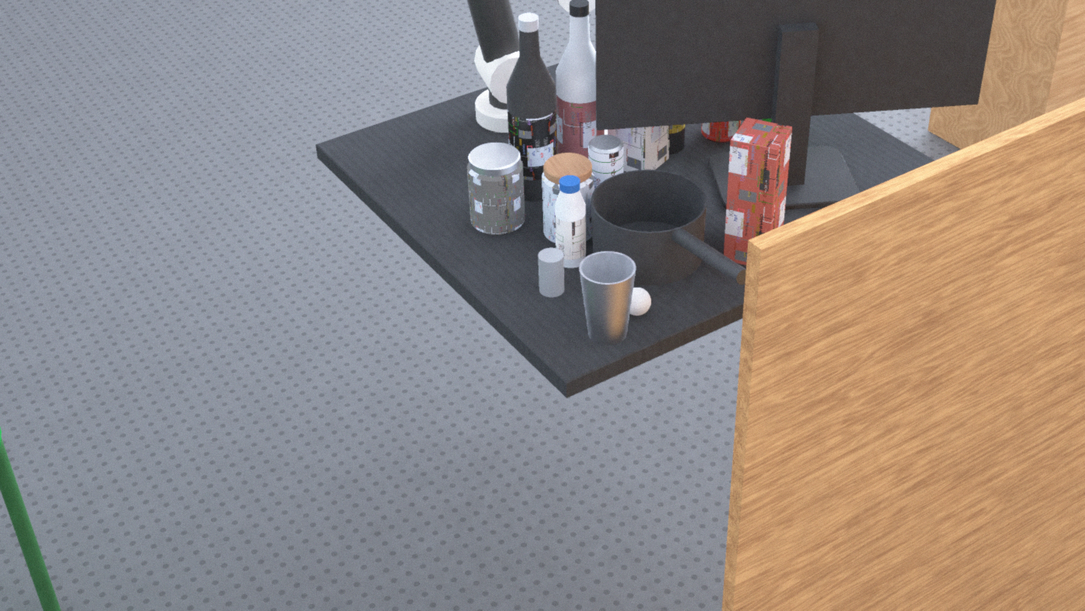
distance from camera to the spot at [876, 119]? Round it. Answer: Around 3.8 m.
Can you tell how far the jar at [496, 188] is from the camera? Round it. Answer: The depth is 2.2 m.
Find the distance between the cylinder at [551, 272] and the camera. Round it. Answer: The camera is 2.1 m from the cylinder at [551, 272].
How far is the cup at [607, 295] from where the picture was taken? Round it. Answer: Maybe 1.9 m.
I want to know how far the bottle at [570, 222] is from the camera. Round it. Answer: Depth: 2.1 m.
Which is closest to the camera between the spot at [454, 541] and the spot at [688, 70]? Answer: Should be the spot at [688, 70].
